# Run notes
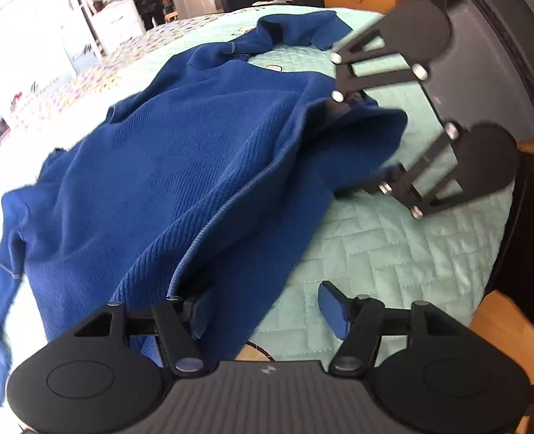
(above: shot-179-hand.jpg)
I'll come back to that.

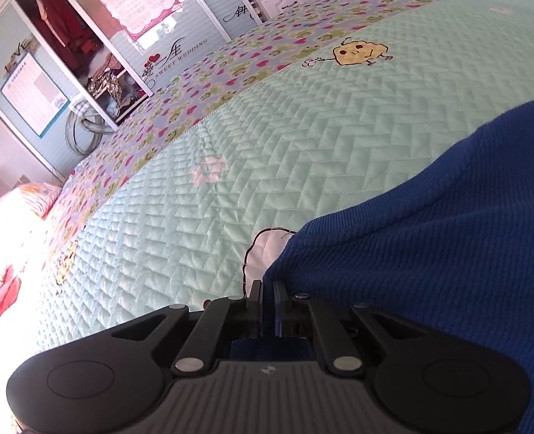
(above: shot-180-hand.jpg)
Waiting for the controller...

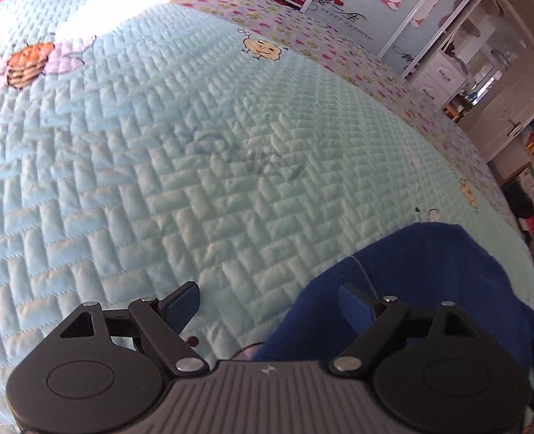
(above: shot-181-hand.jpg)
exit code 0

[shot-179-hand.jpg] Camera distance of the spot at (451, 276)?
About 143 millimeters
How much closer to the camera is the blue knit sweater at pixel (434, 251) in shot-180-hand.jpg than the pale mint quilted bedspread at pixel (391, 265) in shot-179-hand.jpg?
47 millimeters
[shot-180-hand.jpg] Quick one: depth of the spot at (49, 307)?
About 330 millimeters
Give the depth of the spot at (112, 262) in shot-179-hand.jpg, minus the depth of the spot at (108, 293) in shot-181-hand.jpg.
56 millimeters
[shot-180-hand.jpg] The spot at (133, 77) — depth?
About 1503 millimeters
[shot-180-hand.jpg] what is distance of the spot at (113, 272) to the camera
About 265 millimeters
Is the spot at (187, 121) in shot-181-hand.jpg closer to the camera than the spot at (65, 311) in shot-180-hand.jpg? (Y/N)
Y
